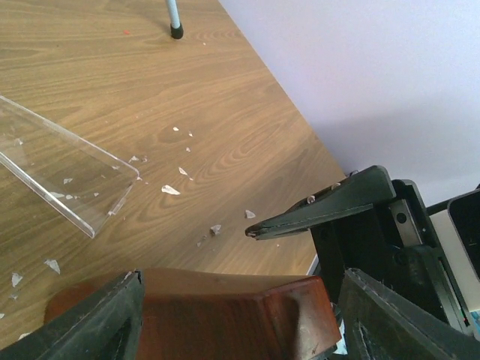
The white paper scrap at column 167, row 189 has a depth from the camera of 13.0 inches.
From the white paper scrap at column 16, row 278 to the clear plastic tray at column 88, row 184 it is 3.7 inches.
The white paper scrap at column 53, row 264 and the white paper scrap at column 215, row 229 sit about 6.7 inches from each other.
